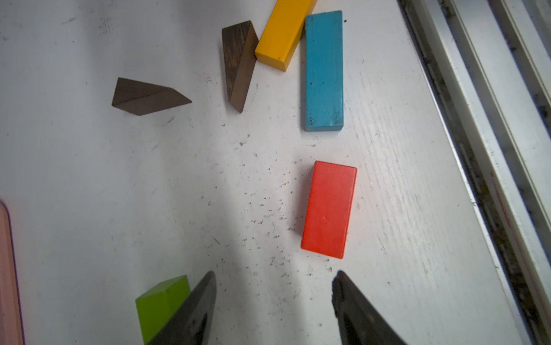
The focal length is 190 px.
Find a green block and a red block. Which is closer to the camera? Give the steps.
Green block: at (157, 304), depth ≈ 15.6 cm
Red block: at (333, 178), depth ≈ 13.5 cm
Comparison: 13.5 < 15.6
Answer: red block
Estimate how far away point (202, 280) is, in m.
0.085
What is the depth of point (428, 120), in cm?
15.3
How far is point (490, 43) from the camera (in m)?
0.147
